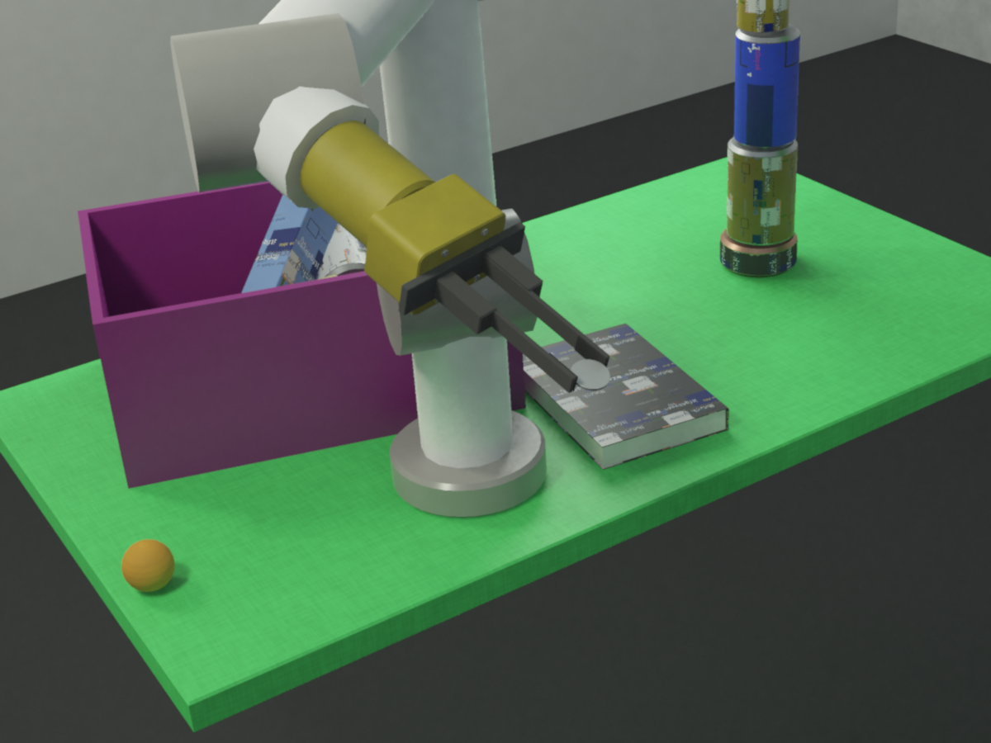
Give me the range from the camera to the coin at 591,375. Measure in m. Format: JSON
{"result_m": 0.93}
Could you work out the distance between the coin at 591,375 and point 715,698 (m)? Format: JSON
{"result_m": 1.56}
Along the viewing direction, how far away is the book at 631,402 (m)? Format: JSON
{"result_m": 1.44}
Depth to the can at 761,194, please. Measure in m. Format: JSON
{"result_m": 1.66}
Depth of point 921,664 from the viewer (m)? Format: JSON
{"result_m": 2.42}
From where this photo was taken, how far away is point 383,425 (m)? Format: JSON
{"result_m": 1.46}
